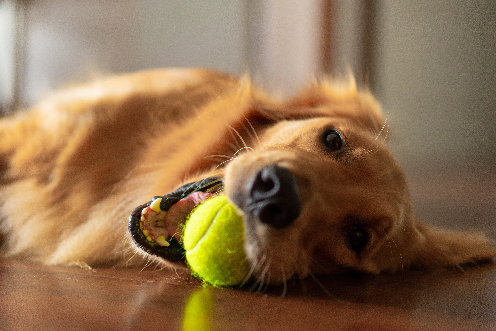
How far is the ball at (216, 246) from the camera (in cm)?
56.2
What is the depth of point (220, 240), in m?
0.529
